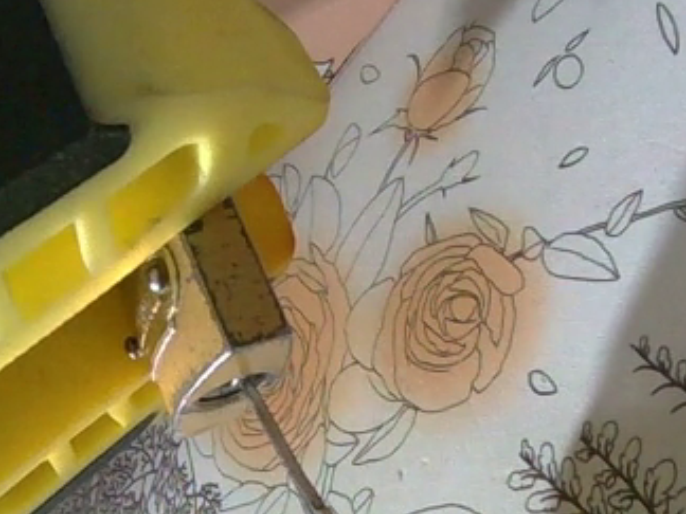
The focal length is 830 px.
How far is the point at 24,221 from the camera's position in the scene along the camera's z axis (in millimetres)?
64

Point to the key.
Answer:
[303,485]

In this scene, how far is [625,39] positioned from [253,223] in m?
0.056

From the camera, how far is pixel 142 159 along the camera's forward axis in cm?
7.1

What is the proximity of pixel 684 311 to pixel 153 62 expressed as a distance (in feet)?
0.200

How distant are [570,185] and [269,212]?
0.042m

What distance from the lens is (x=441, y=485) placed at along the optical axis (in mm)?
108

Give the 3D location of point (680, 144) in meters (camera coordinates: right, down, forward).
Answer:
(0.040, -0.013, 0.097)

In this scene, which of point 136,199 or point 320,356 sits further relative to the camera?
point 320,356

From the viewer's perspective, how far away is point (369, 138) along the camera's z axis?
0.145m

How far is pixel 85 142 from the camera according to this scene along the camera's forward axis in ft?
0.207

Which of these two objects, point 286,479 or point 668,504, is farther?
point 286,479

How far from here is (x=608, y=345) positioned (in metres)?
0.096

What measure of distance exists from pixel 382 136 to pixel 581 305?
0.179ft

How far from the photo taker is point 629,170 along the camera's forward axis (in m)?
0.101

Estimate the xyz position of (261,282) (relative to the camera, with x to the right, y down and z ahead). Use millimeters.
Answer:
(-9, 3, 95)

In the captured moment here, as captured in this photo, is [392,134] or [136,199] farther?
[392,134]

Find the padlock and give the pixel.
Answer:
[229,305]

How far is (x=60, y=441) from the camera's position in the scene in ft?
0.333
